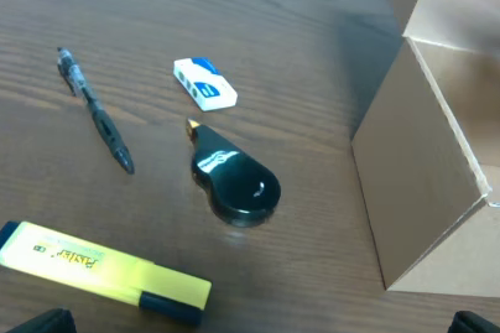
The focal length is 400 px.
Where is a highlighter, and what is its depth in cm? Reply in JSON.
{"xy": [30, 248], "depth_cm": 20.6}
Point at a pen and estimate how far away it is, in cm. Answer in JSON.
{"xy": [66, 64], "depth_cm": 30.9}
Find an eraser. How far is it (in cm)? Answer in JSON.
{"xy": [209, 89], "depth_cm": 31.5}
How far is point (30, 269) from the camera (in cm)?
20.4
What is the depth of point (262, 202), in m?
0.254
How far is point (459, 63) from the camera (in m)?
0.287
